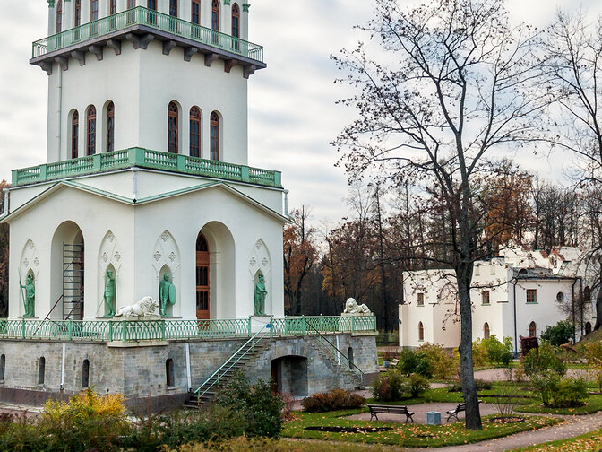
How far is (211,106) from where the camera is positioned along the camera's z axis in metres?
33.9

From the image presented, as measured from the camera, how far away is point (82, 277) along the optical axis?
104 feet

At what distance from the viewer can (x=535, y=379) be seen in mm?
24420

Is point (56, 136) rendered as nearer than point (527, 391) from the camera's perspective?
No

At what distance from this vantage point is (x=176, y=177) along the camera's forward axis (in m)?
29.9

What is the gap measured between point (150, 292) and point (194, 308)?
224cm

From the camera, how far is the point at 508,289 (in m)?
53.6

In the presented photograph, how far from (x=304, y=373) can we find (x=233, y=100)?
1247cm

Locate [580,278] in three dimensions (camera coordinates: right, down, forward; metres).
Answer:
(20.80, 3.87, 58.25)

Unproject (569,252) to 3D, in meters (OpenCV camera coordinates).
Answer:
(21.14, 2.07, 61.65)

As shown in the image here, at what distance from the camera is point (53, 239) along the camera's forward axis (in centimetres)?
3179

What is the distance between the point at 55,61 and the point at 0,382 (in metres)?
14.0

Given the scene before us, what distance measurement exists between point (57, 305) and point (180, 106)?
9377 mm

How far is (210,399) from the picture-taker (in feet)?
81.9

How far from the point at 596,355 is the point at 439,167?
56.2 feet

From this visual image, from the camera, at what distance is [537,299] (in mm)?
54863

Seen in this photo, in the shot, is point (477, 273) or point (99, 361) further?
point (477, 273)

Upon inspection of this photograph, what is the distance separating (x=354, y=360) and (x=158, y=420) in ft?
52.3

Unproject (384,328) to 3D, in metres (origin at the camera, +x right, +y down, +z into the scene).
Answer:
(7.60, 9.22, 71.80)

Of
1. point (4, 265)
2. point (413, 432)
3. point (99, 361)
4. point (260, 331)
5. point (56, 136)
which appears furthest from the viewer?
point (4, 265)

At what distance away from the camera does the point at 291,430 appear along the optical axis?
20.7 m

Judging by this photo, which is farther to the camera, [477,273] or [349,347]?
[477,273]

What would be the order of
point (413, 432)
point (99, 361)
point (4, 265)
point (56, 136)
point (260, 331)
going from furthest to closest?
point (4, 265)
point (56, 136)
point (260, 331)
point (99, 361)
point (413, 432)
